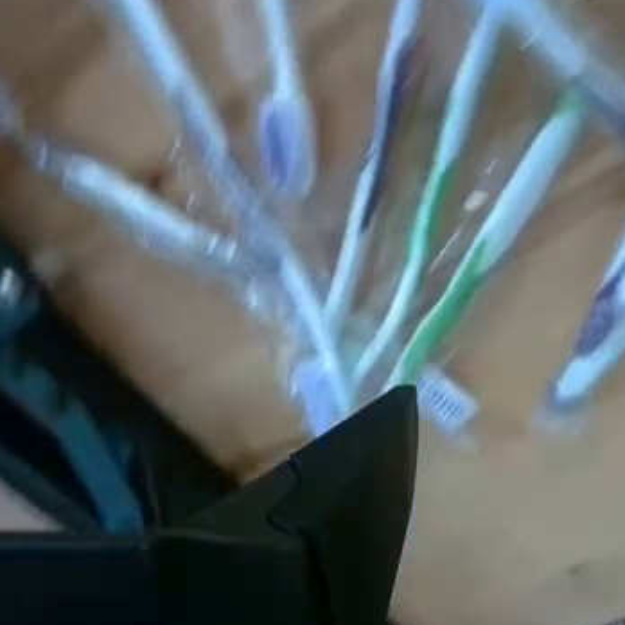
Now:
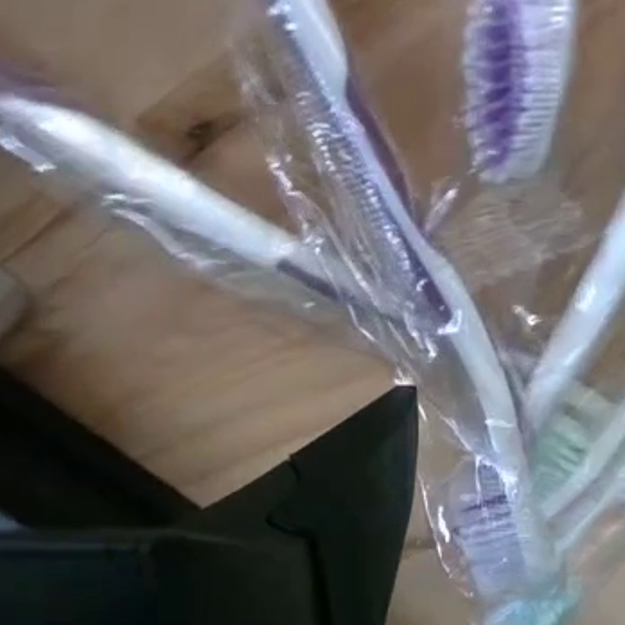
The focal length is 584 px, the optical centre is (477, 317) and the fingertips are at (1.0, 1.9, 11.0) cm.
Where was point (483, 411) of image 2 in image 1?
[304, 319]
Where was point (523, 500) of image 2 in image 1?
[338, 375]
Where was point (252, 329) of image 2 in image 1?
[185, 288]
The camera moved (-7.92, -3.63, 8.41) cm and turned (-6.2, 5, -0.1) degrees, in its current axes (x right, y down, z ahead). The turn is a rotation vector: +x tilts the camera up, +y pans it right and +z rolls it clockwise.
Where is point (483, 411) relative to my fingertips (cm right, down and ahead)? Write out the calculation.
Same point in image 1: (304, 319)
Lens distortion: small
Without the rotation = (304, 319) rotated by (6.2, -5, 0.1) degrees = (246, 254)
Parallax in x = 246 - 483 = -237 px
Pixels from centre = 246 - 477 = -231 px
Depth = (focal length * move right - pixels from centre * move ahead) / parallax = (584 * (-7.92) - (-231) * 8.41) / (-237) = (-4625.28 - (-1942.71)) / (-237) = -2682.57 / (-237) = 11.3 cm
Right of the camera = (x - centre x) * depth / focal length = (483 - 477) * 11.3 / 584 = 0.1 cm
Down from the camera = (y - centre y) * depth / focal length = (411 - 317) * 11.3 / 584 = 1.8 cm
Offset = (right, down, depth) - fingertips = (0.1, 1.8, 11.3) - (1.0, 1.9, 11.0) = (-0.9, -0.1, 0.3) cm
Between the fingers? yes
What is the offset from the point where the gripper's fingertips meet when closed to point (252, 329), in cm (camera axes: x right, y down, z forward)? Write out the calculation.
Same point in image 1: (185, 288)
Lens distortion: small
Without the rotation = (185, 288) rotated by (6.2, -5, 0.1) degrees = (114, 220)
Parallax in x = 114 - 252 = -138 px
Pixels from centre = 114 - 477 = -363 px
Depth = (focal length * move right - pixels from centre * move ahead) / parallax = (584 * (-7.92) - (-363) * 8.41) / (-138) = (-4625.28 - (-3052.83)) / (-138) = -1572.45 / (-138) = 11.4 cm
Right of the camera = (x - centre x) * depth / focal length = (252 - 477) * 11.4 / 584 = -4.4 cm
Down from the camera = (y - centre y) * depth / focal length = (329 - 317) * 11.4 / 584 = 0.2 cm
Offset = (right, down, depth) - fingertips = (-4.4, 0.2, 11.4) - (1.0, 1.9, 11.0) = (-5.4, -1.7, 0.4) cm
Between the fingers? no
